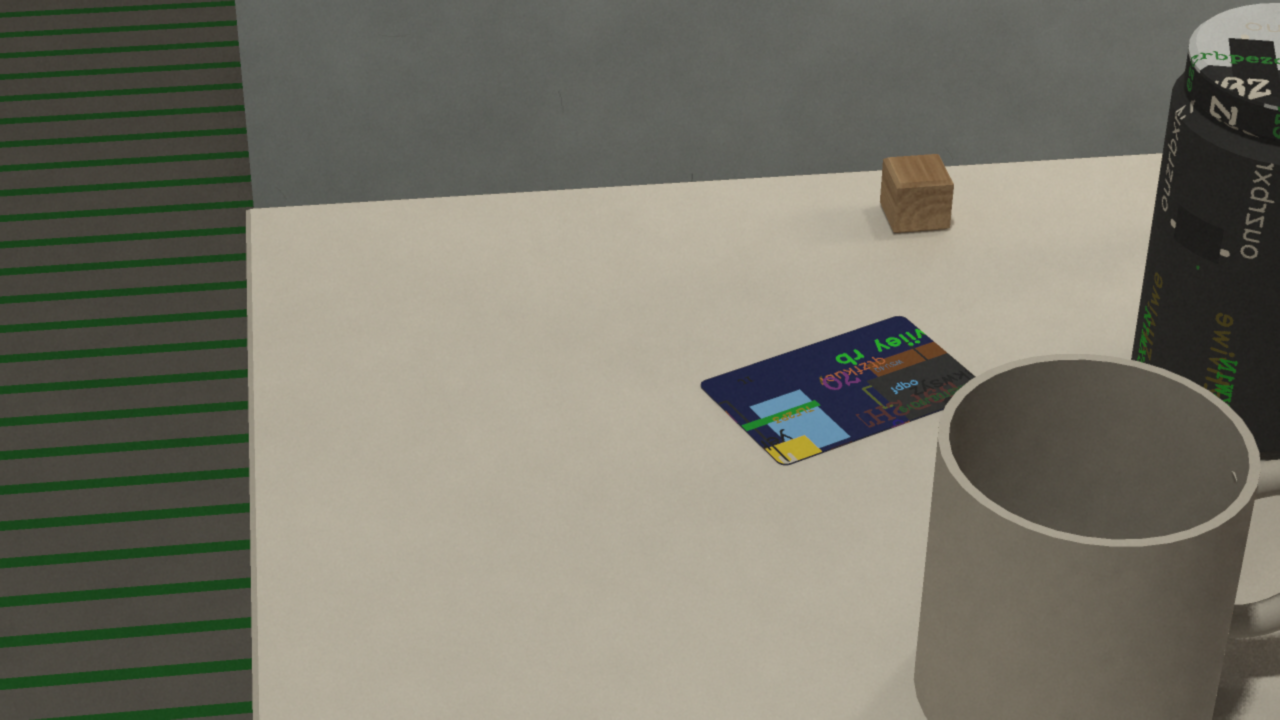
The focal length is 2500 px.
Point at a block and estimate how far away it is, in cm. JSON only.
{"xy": [916, 193], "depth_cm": 93.1}
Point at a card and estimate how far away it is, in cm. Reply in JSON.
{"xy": [839, 389], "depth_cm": 85.7}
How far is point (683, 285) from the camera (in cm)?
91.0
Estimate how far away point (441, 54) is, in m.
1.323
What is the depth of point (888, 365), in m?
0.869
